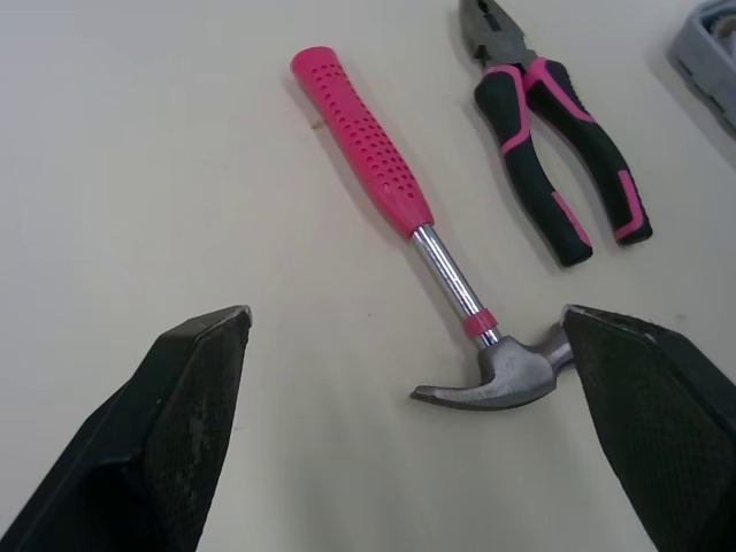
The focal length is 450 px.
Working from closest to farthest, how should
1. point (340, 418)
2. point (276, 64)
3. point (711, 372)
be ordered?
point (711, 372)
point (340, 418)
point (276, 64)

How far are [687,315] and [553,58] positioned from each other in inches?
5.71

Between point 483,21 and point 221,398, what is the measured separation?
227 millimetres

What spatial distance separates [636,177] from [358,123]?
0.136 m

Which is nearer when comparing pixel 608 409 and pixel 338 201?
pixel 608 409

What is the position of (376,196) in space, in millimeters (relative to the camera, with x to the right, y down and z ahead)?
(2, -34, 192)

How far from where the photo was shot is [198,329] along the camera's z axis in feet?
0.257

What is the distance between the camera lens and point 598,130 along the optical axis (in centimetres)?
20.7

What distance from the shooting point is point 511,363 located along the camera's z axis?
0.550 ft

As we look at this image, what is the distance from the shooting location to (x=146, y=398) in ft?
0.203

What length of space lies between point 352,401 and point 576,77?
0.200 m

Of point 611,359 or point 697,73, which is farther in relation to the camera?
point 697,73

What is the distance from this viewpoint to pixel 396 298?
18.7 cm

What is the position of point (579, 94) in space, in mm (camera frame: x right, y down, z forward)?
(107, -93, 231)

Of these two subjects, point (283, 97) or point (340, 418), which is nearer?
point (340, 418)

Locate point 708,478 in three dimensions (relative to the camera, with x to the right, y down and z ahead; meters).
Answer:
(0.045, 0.027, 0.060)

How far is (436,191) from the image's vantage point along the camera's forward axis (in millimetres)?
206

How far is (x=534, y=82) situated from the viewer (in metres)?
0.216

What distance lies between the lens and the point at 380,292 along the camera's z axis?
0.188m

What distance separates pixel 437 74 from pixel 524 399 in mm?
163

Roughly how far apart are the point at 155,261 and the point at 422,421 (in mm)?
124

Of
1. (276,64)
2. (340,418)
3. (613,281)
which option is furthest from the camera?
(276,64)

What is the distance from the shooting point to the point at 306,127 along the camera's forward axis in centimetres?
21.2
